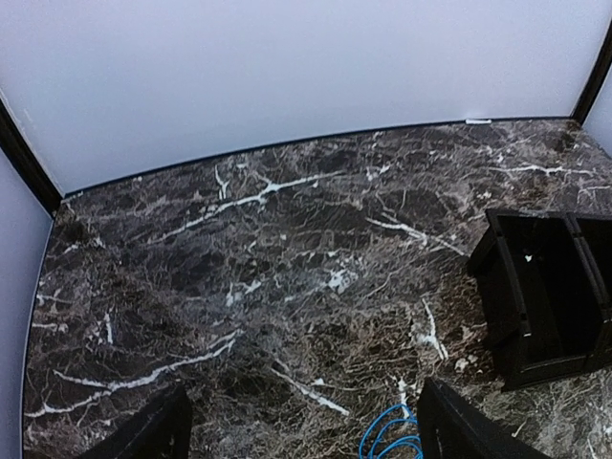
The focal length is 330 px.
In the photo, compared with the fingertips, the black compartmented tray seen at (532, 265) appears higher.
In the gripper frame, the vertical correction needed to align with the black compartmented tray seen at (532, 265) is 3.6 in down.
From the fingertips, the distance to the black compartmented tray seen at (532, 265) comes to 15.2 in.
